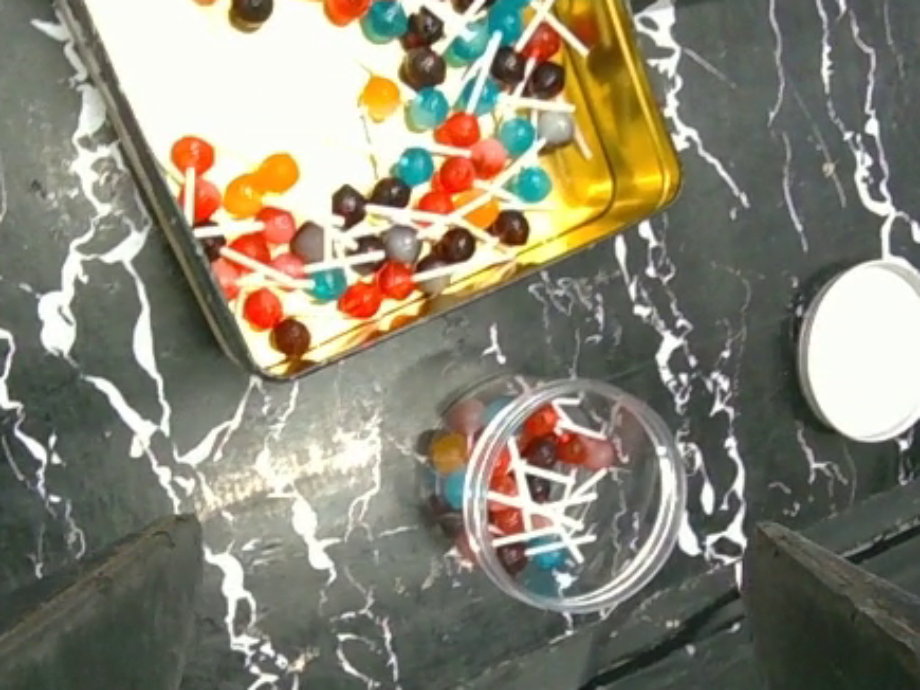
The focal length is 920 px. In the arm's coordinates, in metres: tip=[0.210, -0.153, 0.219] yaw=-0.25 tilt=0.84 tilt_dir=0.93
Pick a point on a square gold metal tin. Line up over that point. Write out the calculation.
Square gold metal tin: at (620, 183)
Going straight down, the gripper lands at: (257, 415)
Error right in the picture ~ 0.141 m
Error up in the picture ~ 0.089 m
Picture right, in the arm's axes = (cos(yaw), sin(yaw)) = (cos(-0.25), sin(-0.25)) = (0.969, -0.247)
Picture up, in the arm's axes = (-sin(yaw), cos(yaw)) = (0.247, 0.969)
Move = error right * picture right + error up * picture up = 0.141 * (0.969, -0.247) + 0.089 * (0.247, 0.969) = (0.159, 0.051) m
Goal = tip + move = (0.210, -0.153) + (0.159, 0.051) = (0.369, -0.102) m
Distance to move = sqrt(0.159**2 + 0.051**2) = 0.167 m
Lined up before the move (within 0.02 m)? 0.167 >= 0.02, so no
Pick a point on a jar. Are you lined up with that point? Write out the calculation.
Jar: at (563, 521)
Going straight down, the gripper lands at: (257, 415)
Error right in the picture ~ 0.112 m
Error up in the picture ~ -0.044 m
Picture right, in the arm's axes = (cos(yaw), sin(yaw)) = (cos(-0.25), sin(-0.25)) = (0.969, -0.247)
Picture up, in the arm's axes = (-sin(yaw), cos(yaw)) = (0.247, 0.969)
Move = error right * picture right + error up * picture up = 0.112 * (0.969, -0.247) + (-0.044) * (0.247, 0.969) = (0.098, -0.070) m
Goal = tip + move = (0.210, -0.153) + (0.098, -0.070) = (0.308, -0.223) m
Distance to move = sqrt(0.098**2 + (-0.070)**2) = 0.120 m
Lined up (within 0.02 m)? 0.120 >= 0.02, so no
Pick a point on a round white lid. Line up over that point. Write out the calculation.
Round white lid: at (876, 327)
Going straight down, the gripper lands at: (257, 415)
Error right in the picture ~ 0.290 m
Error up in the picture ~ 0.032 m
Picture right, in the arm's axes = (cos(yaw), sin(yaw)) = (cos(-0.25), sin(-0.25)) = (0.969, -0.247)
Picture up, in the arm's axes = (-sin(yaw), cos(yaw)) = (0.247, 0.969)
Move = error right * picture right + error up * picture up = 0.290 * (0.969, -0.247) + 0.032 * (0.247, 0.969) = (0.289, -0.041) m
Goal = tip + move = (0.210, -0.153) + (0.289, -0.041) = (0.499, -0.194) m
Distance to move = sqrt(0.289**2 + (-0.041)**2) = 0.292 m
Lined up before the move (within 0.02 m)? 0.292 >= 0.02, so no
